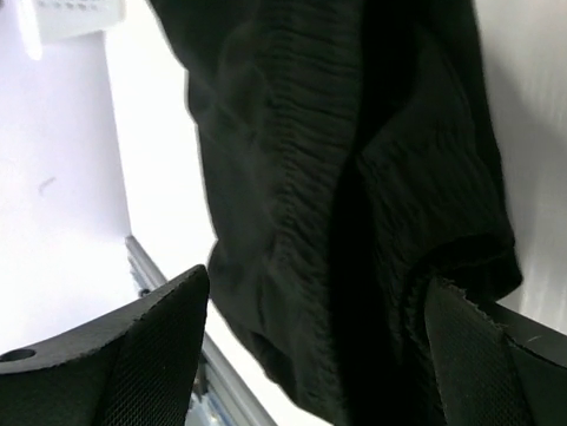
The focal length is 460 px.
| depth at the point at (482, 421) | 0.097 m |
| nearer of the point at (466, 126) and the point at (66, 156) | the point at (466, 126) |
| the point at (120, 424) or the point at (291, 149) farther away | the point at (291, 149) |
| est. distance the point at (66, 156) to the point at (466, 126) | 0.785 m |
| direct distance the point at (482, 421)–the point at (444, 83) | 0.118 m |
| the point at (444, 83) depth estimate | 0.165 m |
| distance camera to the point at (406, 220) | 0.156 m |
